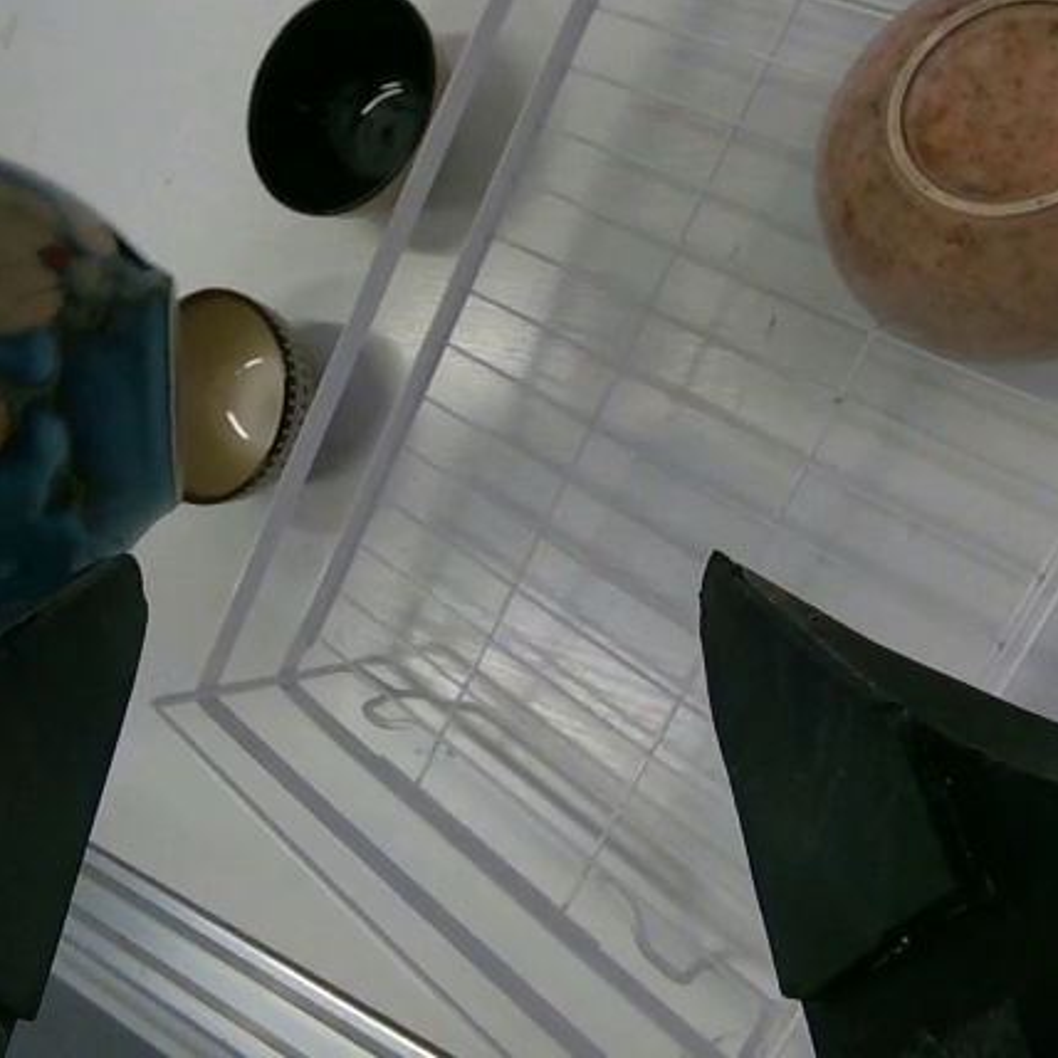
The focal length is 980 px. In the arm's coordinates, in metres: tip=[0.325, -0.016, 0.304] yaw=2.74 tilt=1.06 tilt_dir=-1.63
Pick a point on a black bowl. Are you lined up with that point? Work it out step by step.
Black bowl: pixel (347, 80)
Spot straight below the gripper: (819, 559)
Gap right in the picture ≈ -0.221 m
Gap up in the picture ≈ 0.249 m
Picture right, in the arm's axes = (cos(yaw), sin(yaw)) = (cos(2.74), sin(2.74)) = (-0.920, 0.391)
Picture up, in the arm's axes = (-sin(yaw), cos(yaw)) = (-0.391, -0.920)
Move = gap right × picture right + gap up × picture up = -0.221 × (-0.920, 0.391) + 0.249 × (-0.391, -0.920) = (0.106, -0.315) m
New position = tip + move = (0.325, -0.016) + (0.106, -0.315) = (0.431, -0.331) m
Distance to move = √(0.106² + (-0.315)²) = 0.332 m
Lined up (within 0.02 m)? 0.332 ≥ 0.02, so no
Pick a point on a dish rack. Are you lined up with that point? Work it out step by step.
Dish rack: pixel (446, 693)
Spot straight below the gripper: (819, 559)
Gap right in the picture ≈ -0.181 m
Gap up in the picture ≈ -0.067 m
Picture right, in the arm's axes = (cos(yaw), sin(yaw)) = (cos(2.74), sin(2.74)) = (-0.920, 0.391)
Picture up, in the arm's axes = (-sin(yaw), cos(yaw)) = (-0.391, -0.920)
Move = gap right × picture right + gap up × picture up = -0.181 × (-0.920, 0.391) + (-0.067) × (-0.391, -0.920) = (0.193, -0.009) m
New position = tip + move = (0.325, -0.016) + (0.193, -0.009) = (0.518, -0.025) m
Distance to move = √(0.193² + (-0.009)²) = 0.193 m
Lined up (within 0.02 m)? 0.193 ≥ 0.02, so no
